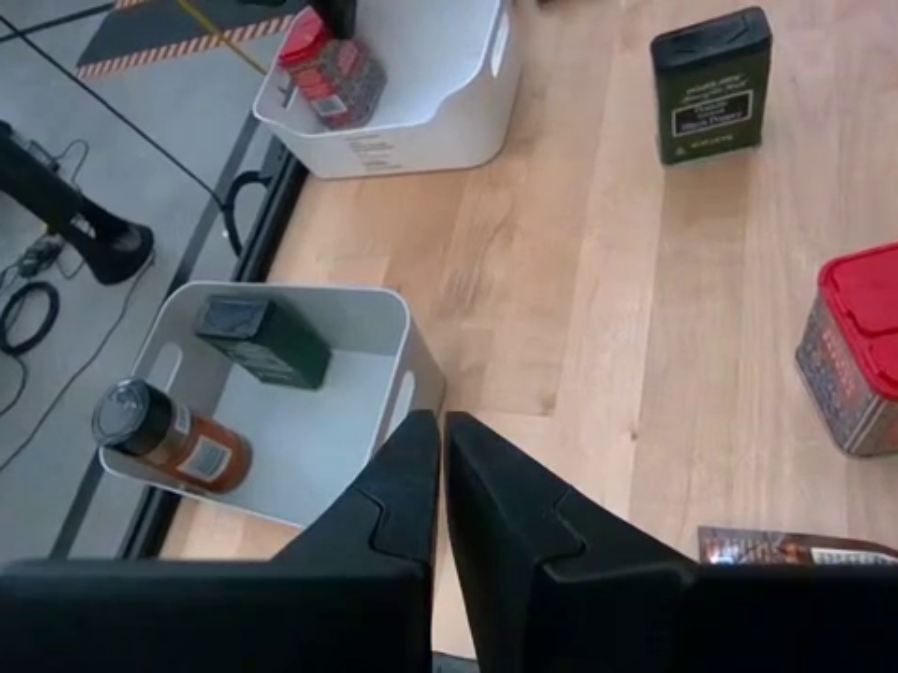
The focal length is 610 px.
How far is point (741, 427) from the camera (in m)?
0.312
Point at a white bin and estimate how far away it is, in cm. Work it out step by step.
Position in the image: (315, 430)
Endpoints: (247, 510), (309, 287)
Size in pixels = sqrt((309 - 247)^2 + (510 - 287)^2) = 231 px
True size ≈ 16.0 cm
Depth = focal length * true size / size in pixels = 610 * 16.0 / 231 = 42.3 cm
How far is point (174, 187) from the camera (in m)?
2.157
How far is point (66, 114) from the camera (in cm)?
281.3
